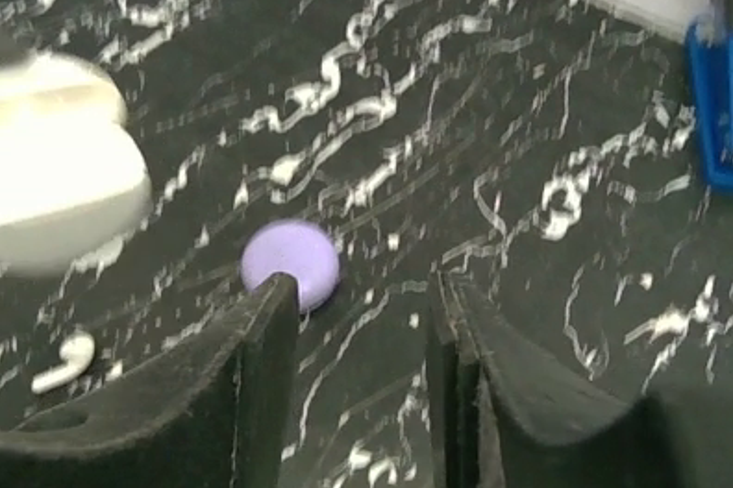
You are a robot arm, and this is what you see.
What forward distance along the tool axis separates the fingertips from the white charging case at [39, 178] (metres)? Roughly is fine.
0.04 metres

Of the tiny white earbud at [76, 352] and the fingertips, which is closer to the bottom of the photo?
the tiny white earbud at [76, 352]

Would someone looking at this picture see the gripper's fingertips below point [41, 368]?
no

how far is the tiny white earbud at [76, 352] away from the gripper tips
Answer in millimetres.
253 millimetres

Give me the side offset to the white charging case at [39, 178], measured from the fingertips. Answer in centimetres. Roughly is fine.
left: 8 centimetres

